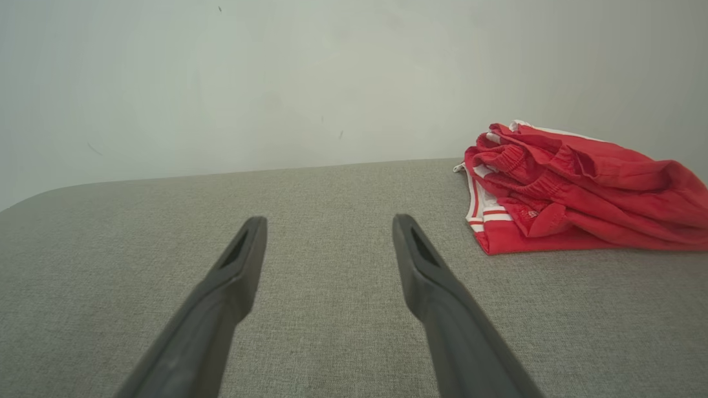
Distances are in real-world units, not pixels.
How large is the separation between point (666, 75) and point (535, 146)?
414 mm

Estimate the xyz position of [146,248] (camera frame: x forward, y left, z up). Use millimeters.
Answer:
(313, 209, -50)

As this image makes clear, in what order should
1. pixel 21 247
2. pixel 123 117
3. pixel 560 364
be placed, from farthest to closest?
pixel 123 117 → pixel 21 247 → pixel 560 364

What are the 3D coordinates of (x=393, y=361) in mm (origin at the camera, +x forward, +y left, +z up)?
(201, -25, -101)

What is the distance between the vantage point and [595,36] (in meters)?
0.47

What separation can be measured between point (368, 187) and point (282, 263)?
14.9 centimetres

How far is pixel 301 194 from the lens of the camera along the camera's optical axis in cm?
37.9

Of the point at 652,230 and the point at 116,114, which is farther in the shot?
the point at 116,114

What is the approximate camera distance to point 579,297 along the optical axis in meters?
0.23

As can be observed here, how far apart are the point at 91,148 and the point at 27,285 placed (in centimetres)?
46.0

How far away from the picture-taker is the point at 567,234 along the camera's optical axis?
0.26 metres

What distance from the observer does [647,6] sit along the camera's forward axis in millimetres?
447

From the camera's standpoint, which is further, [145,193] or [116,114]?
[116,114]

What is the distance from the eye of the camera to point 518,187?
272 millimetres

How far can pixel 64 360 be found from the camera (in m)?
0.22

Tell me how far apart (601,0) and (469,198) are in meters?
0.39

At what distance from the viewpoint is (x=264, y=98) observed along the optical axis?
0.56 metres

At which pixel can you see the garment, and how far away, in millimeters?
(580, 198), 244 millimeters
